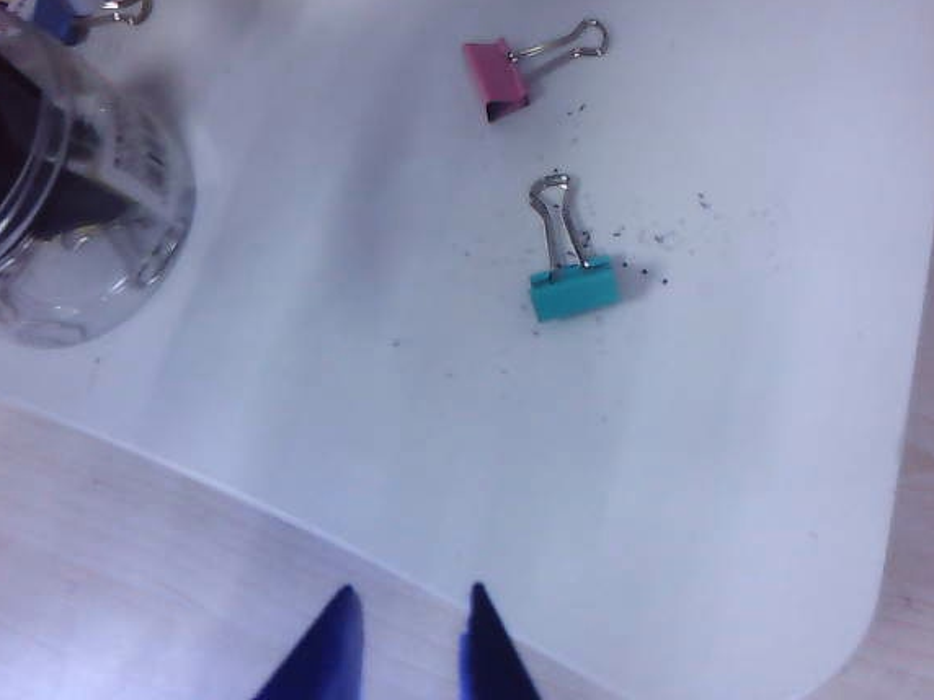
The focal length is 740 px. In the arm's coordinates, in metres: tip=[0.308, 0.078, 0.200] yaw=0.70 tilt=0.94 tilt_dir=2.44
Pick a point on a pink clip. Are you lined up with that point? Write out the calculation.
Pink clip: pixel (503, 77)
Spot straight below the gripper: (559, 596)
Offset right in the picture ≈ -0.013 m
Offset up in the picture ≈ 0.166 m
Picture right, in the arm's axes = (cos(yaw), sin(yaw)) = (cos(0.70), sin(0.70)) = (0.765, 0.644)
Picture up, in the arm's axes = (-sin(yaw), cos(yaw)) = (-0.644, 0.765)
Move = offset right * picture right + offset up * picture up = -0.013 * (0.765, 0.644) + 0.166 * (-0.644, 0.765) = (-0.117, 0.119) m
New position = tip + move = (0.308, 0.078) + (-0.117, 0.119) = (0.191, 0.197) m
Distance to move = sqrt((-0.117)^2 + 0.119^2) = 0.167 m
Lined up (within 0.02 m)? 0.167 >= 0.02, so no
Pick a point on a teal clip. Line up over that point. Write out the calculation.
Teal clip: pixel (575, 284)
Spot straight below the gripper: (559, 596)
Offset right in the picture ≈ 0.009 m
Offset up in the picture ≈ 0.087 m
Picture right, in the arm's axes = (cos(yaw), sin(yaw)) = (cos(0.70), sin(0.70)) = (0.765, 0.644)
Picture up, in the arm's axes = (-sin(yaw), cos(yaw)) = (-0.644, 0.765)
Move = offset right * picture right + offset up * picture up = 0.009 * (0.765, 0.644) + 0.087 * (-0.644, 0.765) = (-0.049, 0.072) m
New position = tip + move = (0.308, 0.078) + (-0.049, 0.072) = (0.259, 0.150) m
Distance to move = sqrt((-0.049)^2 + 0.072^2) = 0.087 m
Lined up already (within 0.02 m)? 0.087 >= 0.02, so no
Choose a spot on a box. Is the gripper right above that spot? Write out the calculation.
Box: pixel (54, 194)
Spot straight below the gripper: (559, 596)
Offset right in the picture ≈ -0.135 m
Offset up in the picture ≈ 0.106 m
Picture right, in the arm's axes = (cos(yaw), sin(yaw)) = (cos(0.70), sin(0.70)) = (0.765, 0.644)
Picture up, in the arm's axes = (-sin(yaw), cos(yaw)) = (-0.644, 0.765)
Move = offset right * picture right + offset up * picture up = -0.135 * (0.765, 0.644) + 0.106 * (-0.644, 0.765) = (-0.172, -0.006) m
New position = tip + move = (0.308, 0.078) + (-0.172, -0.006) = (0.136, 0.072) m
Distance to move = sqrt((-0.172)^2 + (-0.006)^2) = 0.172 m
Lined up (within 0.02 m)? 0.172 >= 0.02, so no
